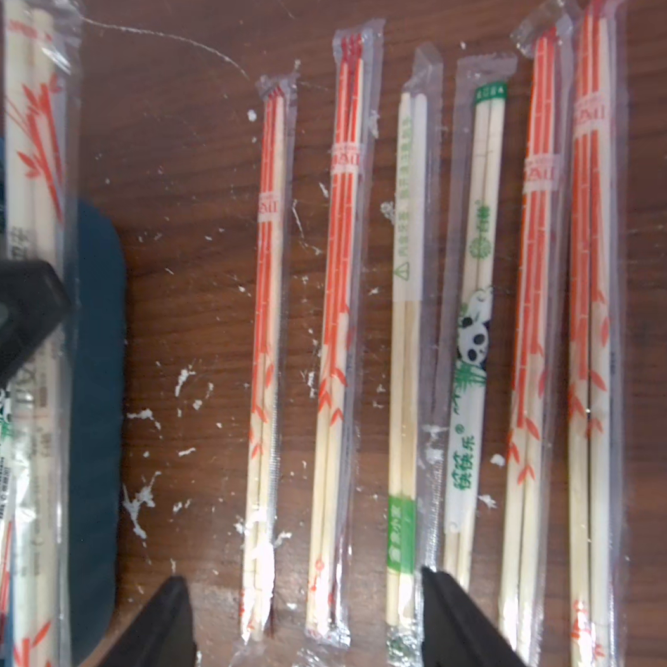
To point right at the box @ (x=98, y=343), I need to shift 9.5 cm to the left and 0.2 cm up.
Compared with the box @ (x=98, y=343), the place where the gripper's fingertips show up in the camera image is lower.
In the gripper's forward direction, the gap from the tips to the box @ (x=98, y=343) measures 12.5 cm.
